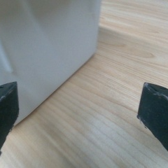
Range to the box wall @ (20, 45)? Answer in a sentence.

It's 0.097 m away.

Between the point at (77, 80) and the point at (141, 30), which is further from where the shot was taken? Answer in a sentence.

It's the point at (141, 30).

What distance separates the point at (13, 19) from the camera? Tell me briefly.

Roughly 0.083 m from the viewpoint.

The point at (115, 122) or the point at (154, 55): which one is farther away from the camera? Answer in a sentence.

The point at (154, 55) is further away.

Between the box wall @ (20, 45) and the point at (57, 95), what's the distance? Tell me briefly.

~0.084 m

Give the depth of the point at (70, 36) relative to the camera. Answer in a sentence.

That's 0.144 m.

Depth to the point at (57, 95), please. Tell me briefly.

About 0.171 m from the camera.

Can you measure the point at (13, 19) to the point at (115, 122)? Answer in a sentence.

It comes to 0.123 m.

